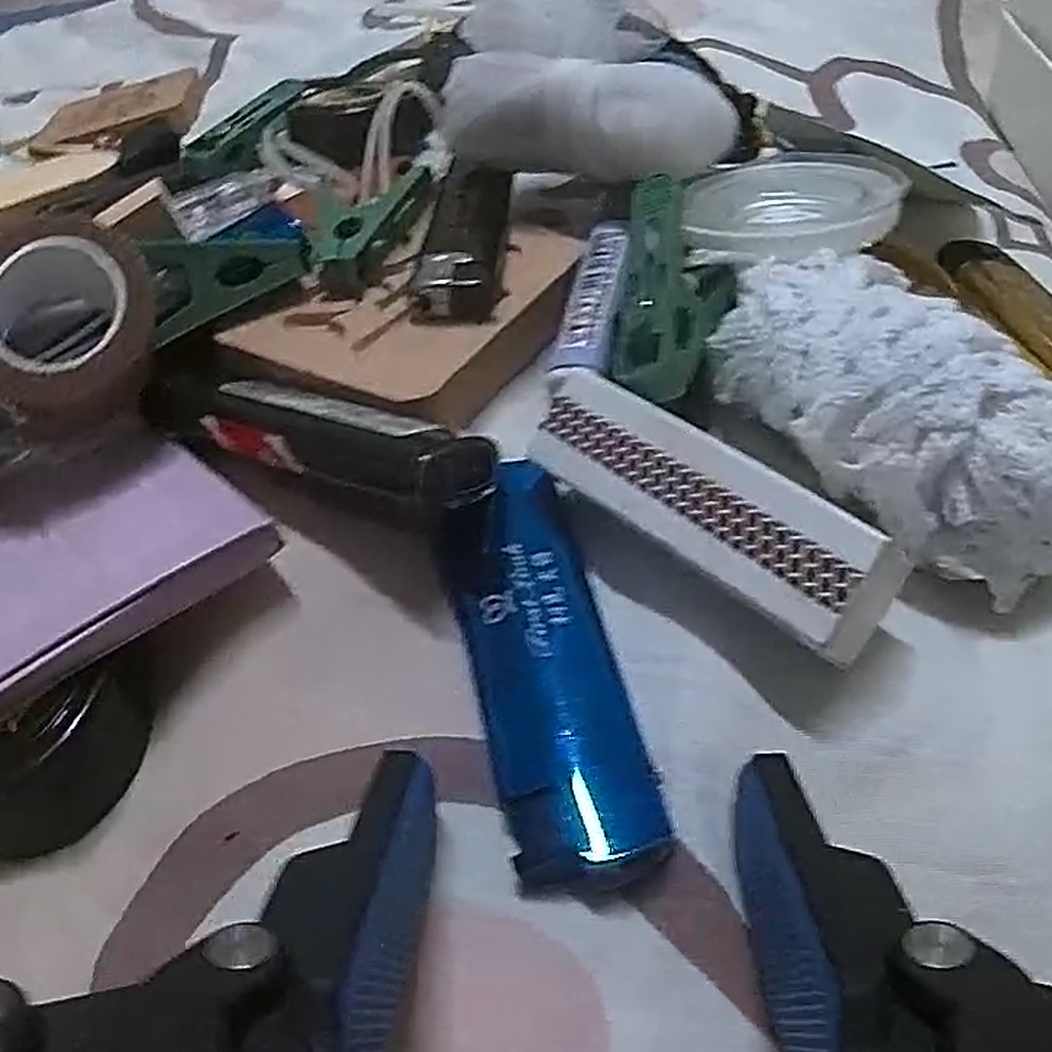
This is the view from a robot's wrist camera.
[request] To shift a zoomed-in viewing window from the shiny blue lighter over to the brown tape roll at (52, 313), would the window move left or right?
[reply] left
[request] Would moving the gripper rightward in the image take it from the lilac notebook toward the shiny blue lighter?
[reply] yes
[request] To get the lilac notebook centred in the shot as soon as possible, should the camera turn right or left?
[reply] left
[request] For someone behind the camera facing the same way, is the brown tape roll on their left-hand side?
[reply] yes
